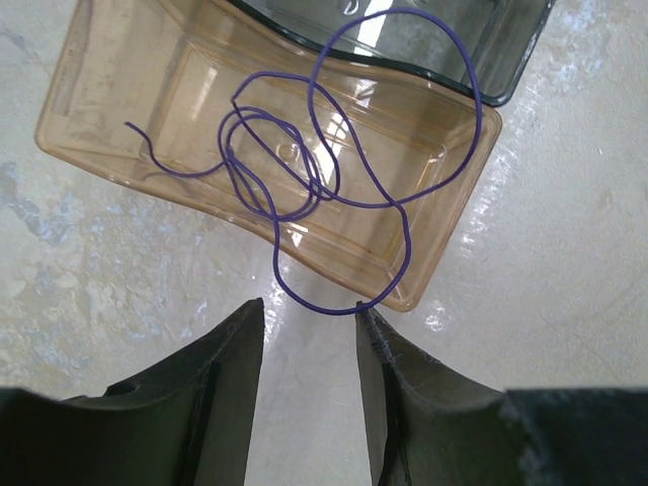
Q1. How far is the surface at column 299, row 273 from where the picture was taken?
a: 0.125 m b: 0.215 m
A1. b

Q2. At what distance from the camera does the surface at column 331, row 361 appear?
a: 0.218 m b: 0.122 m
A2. a

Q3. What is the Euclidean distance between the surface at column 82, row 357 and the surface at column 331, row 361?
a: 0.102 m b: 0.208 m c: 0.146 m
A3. c

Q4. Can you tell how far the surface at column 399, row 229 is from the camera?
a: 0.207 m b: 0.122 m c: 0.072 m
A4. a

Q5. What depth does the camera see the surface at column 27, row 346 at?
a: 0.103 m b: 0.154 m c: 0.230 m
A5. c

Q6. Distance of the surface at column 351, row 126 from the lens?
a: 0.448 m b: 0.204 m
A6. b

